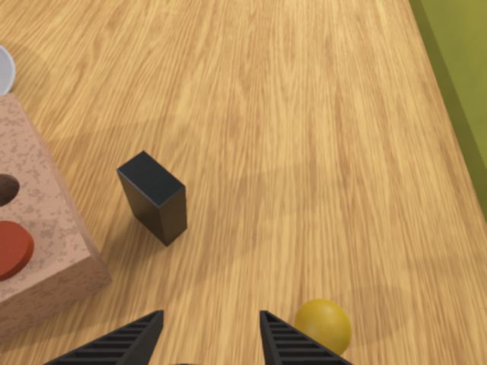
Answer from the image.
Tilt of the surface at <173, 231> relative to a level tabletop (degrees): 90
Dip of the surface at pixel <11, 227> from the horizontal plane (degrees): 0
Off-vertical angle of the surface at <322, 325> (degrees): 70
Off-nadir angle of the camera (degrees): 32
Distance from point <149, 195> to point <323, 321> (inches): 6.0
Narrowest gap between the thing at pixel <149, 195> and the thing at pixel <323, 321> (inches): 4.6
